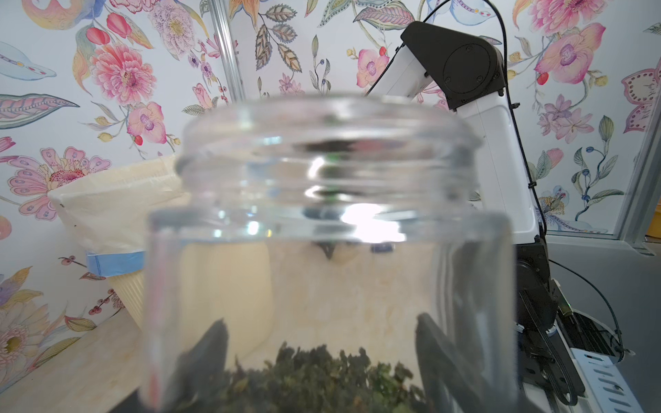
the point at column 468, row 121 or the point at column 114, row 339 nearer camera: The point at column 468, row 121
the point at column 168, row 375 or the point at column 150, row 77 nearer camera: The point at column 168, row 375
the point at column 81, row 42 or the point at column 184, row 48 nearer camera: The point at column 81, row 42
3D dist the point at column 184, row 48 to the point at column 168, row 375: 74.3 centimetres
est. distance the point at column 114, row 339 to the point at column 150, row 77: 56.3 centimetres
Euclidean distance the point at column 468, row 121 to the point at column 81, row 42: 73.0 centimetres
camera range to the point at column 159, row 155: 60.2 centimetres
